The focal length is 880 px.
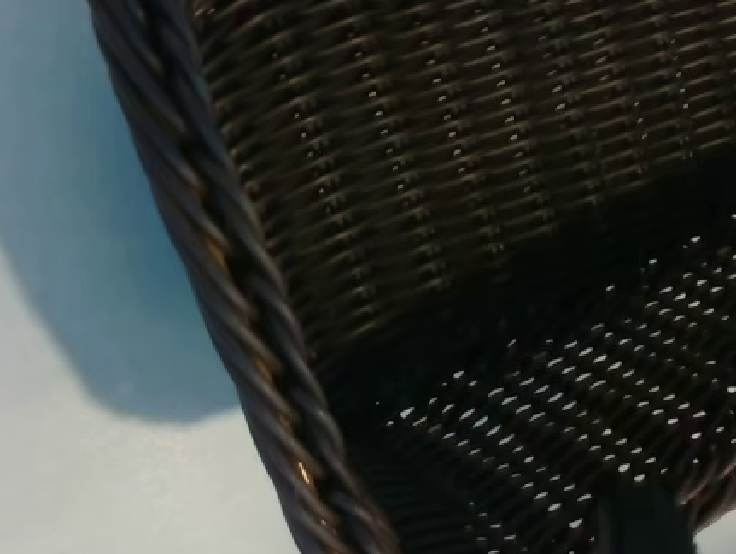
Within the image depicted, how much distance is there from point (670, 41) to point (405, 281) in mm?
137

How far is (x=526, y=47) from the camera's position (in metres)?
0.287

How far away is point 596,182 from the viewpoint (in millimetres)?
314

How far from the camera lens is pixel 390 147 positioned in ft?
0.889

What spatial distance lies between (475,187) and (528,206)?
0.024 metres

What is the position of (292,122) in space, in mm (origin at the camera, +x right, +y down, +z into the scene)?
(-21, -44, 250)

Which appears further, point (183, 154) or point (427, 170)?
point (427, 170)

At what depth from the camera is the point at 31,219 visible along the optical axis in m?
0.236

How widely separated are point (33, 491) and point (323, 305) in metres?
0.095

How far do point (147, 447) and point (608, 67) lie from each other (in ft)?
0.651

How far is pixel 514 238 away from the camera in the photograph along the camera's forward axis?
0.300 metres

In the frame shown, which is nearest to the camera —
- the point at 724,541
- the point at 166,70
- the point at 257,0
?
the point at 166,70

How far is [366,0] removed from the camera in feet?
0.830

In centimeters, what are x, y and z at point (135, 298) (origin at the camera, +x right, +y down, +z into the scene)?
(-6.6, 0.6, 25.5)

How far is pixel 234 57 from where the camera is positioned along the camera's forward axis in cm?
23.8

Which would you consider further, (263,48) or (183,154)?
(263,48)

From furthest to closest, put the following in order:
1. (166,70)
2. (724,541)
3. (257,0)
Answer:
1. (724,541)
2. (257,0)
3. (166,70)

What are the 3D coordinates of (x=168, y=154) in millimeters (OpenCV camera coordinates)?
(-38, -23, 168)

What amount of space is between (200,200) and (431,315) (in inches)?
5.28

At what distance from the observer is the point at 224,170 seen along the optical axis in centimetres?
17.2

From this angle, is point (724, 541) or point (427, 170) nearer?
point (427, 170)

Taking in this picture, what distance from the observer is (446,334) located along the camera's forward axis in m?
0.295

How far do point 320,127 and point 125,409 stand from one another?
99 mm
